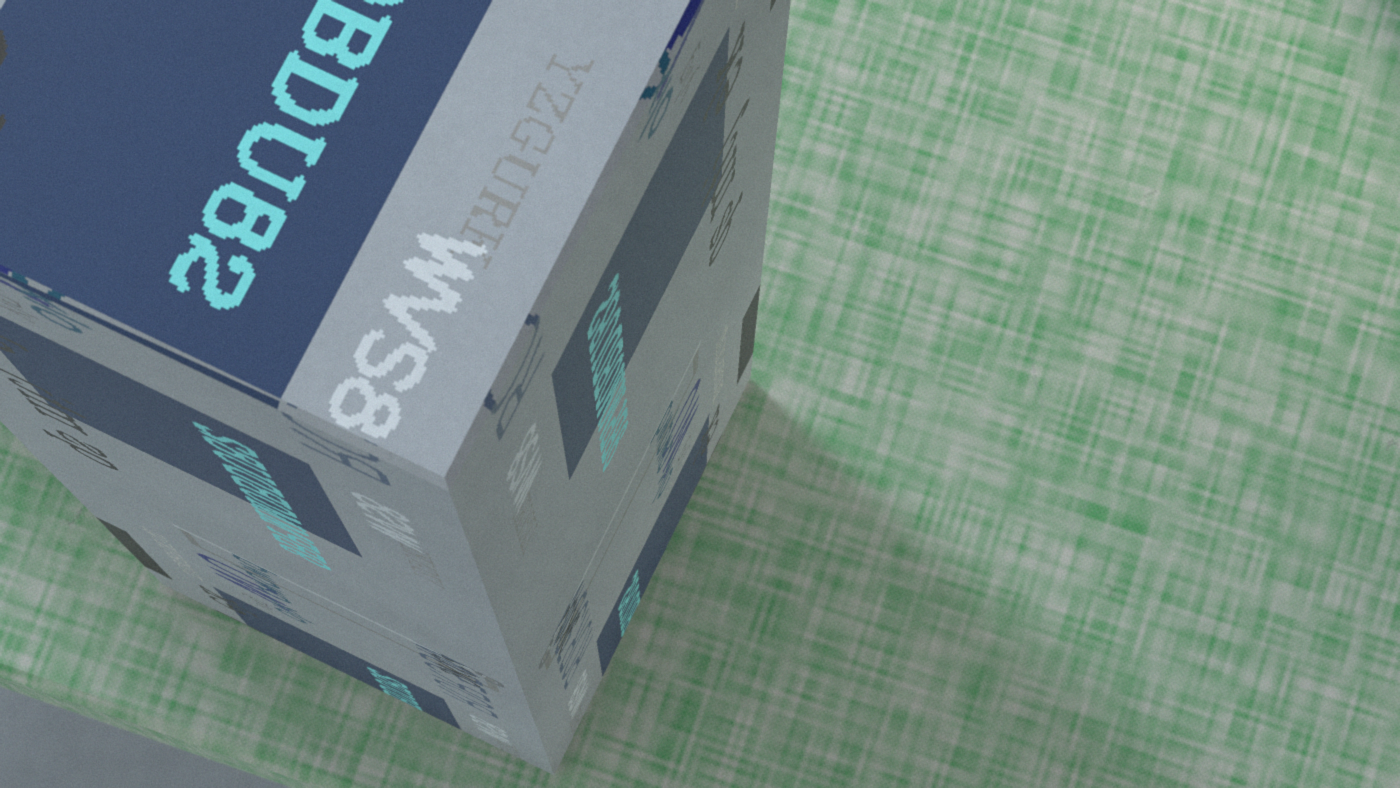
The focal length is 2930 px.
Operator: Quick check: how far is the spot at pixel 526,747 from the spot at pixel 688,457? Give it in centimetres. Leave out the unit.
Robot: 5.0
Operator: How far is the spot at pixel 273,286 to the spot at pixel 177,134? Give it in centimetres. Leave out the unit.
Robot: 1.6
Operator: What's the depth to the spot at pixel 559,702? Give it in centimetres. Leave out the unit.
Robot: 41.6
